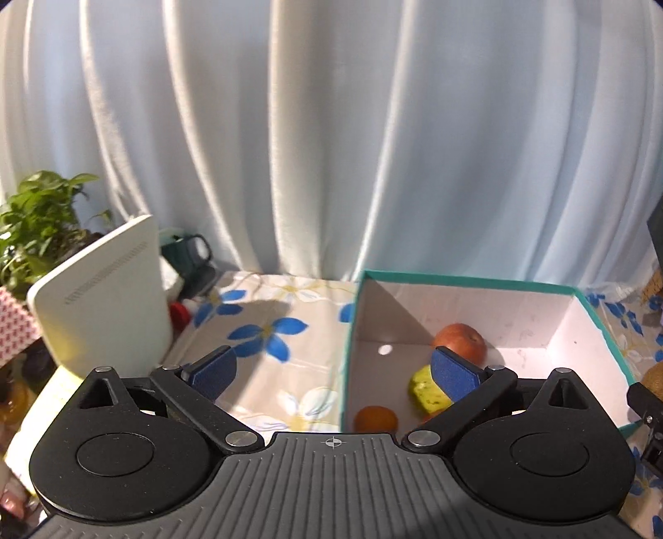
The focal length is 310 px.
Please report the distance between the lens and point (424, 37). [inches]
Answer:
11.1
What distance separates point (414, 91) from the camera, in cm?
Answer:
32.2
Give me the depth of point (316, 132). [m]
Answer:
0.366
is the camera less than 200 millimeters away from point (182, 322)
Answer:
No.
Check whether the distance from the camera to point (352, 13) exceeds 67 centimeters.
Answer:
No.
